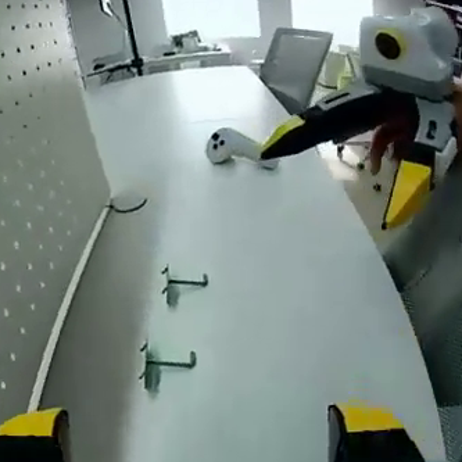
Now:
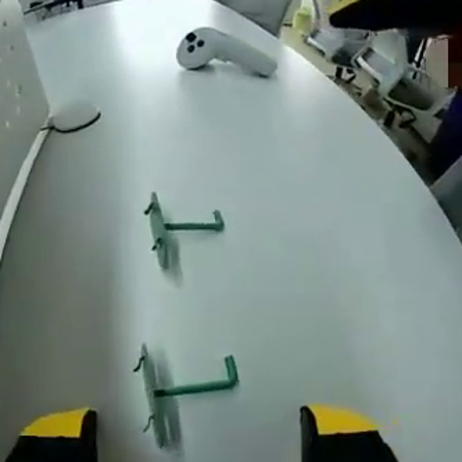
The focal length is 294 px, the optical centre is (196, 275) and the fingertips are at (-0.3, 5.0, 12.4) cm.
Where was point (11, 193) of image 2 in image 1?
[80, 259]
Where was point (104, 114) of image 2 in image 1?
[151, 197]
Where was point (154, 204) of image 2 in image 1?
[167, 268]
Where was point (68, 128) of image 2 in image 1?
[125, 209]
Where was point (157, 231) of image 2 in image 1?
[165, 283]
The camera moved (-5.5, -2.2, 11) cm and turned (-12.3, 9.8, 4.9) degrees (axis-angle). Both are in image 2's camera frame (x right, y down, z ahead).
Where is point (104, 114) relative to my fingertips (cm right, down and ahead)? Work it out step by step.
Match in image 1: (151, 197)
Lens distortion: too large to triangulate
Depth by eye ≈ 25.2 cm
Right of the camera ≈ -9.2 cm
Down from the camera ≈ -16.0 cm
From the fingertips = (right, down, depth) - fingertips = (-9.2, -16.0, 25.2) - (-0.3, 5.0, 12.4) = (-8.9, -21.0, 12.8) cm
Between the fingers? no
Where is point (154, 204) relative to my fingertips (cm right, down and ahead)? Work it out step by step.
Match in image 1: (167, 268)
Lens distortion: small
Corrected for the turn = (167, 268) rotated by (12.3, -9.8, -4.9) degrees = (110, 207)
Disparity in x = 110 - 154 = -44 px
Pixels from centre = 110 - 196 = -86 px
Depth = (focal length · move right - pixels from centre · move ahead) / disparity = (294 · (-5.5) - (-86) · 11) / (-44) = (-1617 - (-946)) / (-44) = -671 / (-44) = 15.2 cm
Right of the camera = (x - centre x) · depth / focal length = (154 - 196) · 15.2 / 294 = -2.2 cm
Down from the camera = (y - centre y) · depth / focal length = (204 - 275) · 15.2 / 294 = -3.7 cm
From the fingertips = (right, down, depth) - fingertips = (-2.2, -3.7, 15.2) - (-0.3, 5.0, 12.4) = (-1.9, -8.7, 2.8) cm
Between the fingers? no
